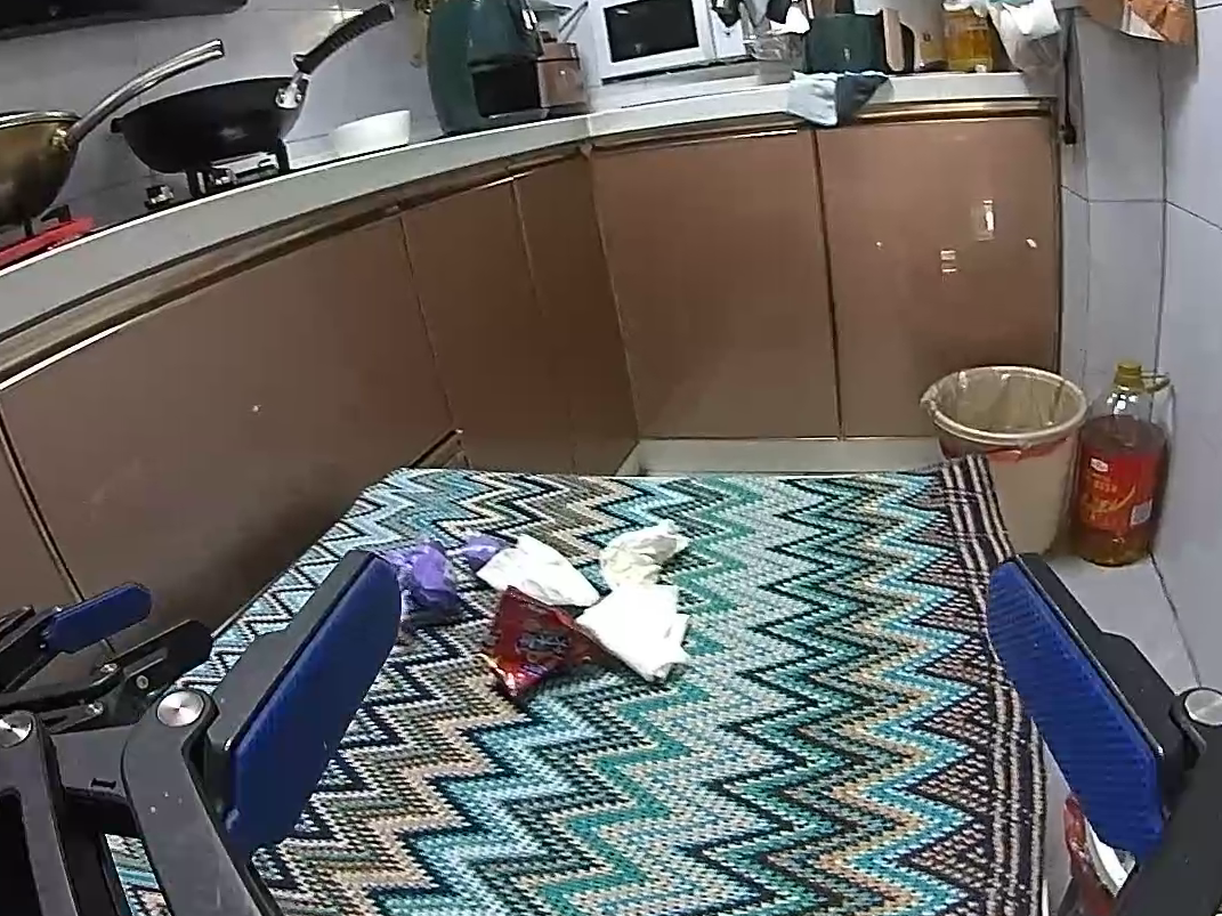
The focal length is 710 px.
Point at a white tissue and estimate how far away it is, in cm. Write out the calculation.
Pixel: (531, 565)
Edges: (491, 557), (590, 584)
Span in the image = √((590 - 491)² + (584 - 557)²) = 103 px
True span ≈ 7.4 cm
Distance = focal length × true span / span in the image = 710 × 7.4 / 103 = 51.0 cm
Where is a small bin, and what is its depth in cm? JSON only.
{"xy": [1012, 416], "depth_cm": 117.7}
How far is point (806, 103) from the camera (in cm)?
118.6
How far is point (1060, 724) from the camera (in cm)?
8.2
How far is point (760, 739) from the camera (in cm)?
34.8
